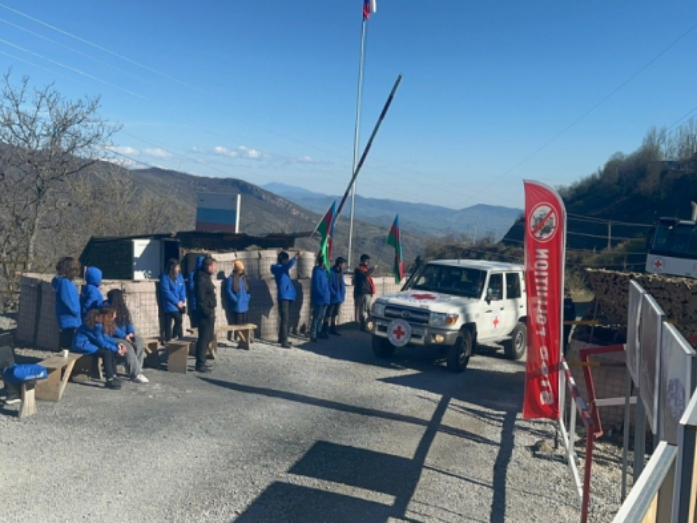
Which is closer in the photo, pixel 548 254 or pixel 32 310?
pixel 548 254

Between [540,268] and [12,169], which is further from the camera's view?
[12,169]

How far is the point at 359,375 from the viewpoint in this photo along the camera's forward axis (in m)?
11.0

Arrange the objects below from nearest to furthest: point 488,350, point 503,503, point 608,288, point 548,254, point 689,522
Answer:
point 689,522
point 503,503
point 548,254
point 608,288
point 488,350

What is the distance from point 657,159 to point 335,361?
2797 inches

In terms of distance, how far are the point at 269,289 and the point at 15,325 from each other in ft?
16.2

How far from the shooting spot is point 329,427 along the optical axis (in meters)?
8.01

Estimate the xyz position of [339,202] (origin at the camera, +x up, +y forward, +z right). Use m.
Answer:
(1.44, 16.26, -0.21)

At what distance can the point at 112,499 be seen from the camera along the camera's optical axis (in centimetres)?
558

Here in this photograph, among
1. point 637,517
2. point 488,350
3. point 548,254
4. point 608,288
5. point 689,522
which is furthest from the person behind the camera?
point 488,350

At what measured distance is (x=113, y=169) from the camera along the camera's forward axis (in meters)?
28.4

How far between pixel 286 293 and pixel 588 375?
24.5 feet

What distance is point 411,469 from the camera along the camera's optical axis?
6773mm

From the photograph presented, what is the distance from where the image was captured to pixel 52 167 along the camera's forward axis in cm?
2060

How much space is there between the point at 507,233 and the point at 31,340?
6024cm

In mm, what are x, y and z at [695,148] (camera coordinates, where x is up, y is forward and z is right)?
(12283, 72103, 37649)

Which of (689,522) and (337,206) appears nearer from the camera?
(689,522)

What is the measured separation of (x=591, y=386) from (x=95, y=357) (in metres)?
6.59

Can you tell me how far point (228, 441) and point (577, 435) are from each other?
452 centimetres

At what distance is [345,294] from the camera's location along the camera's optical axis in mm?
14883

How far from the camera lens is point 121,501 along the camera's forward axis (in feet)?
18.3

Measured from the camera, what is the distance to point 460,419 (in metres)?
8.84

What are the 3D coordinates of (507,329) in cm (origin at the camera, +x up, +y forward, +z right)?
(-135, 1321, 317)
